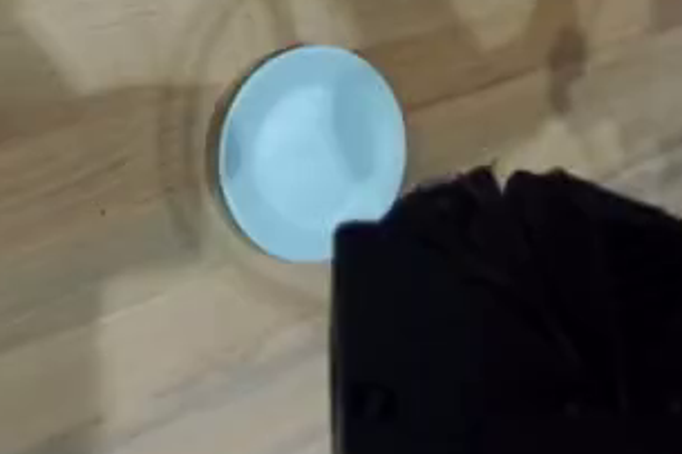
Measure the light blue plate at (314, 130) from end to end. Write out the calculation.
Actual size ≈ 11.3 cm
Edge pixels: (313, 48), (313, 260)
Size in the image = 260 - 48 = 212 px
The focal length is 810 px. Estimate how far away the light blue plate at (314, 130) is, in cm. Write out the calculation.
Depth = focal length * actual size / size in the image = 810 * 11.3 / 212 = 43.2 cm
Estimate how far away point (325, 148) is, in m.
0.44
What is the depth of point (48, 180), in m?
0.36
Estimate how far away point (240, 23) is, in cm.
41.0
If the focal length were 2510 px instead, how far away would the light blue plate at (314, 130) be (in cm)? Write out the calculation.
Depth = focal length * actual size / size in the image = 2510 * 11.3 / 212 = 133.8 cm
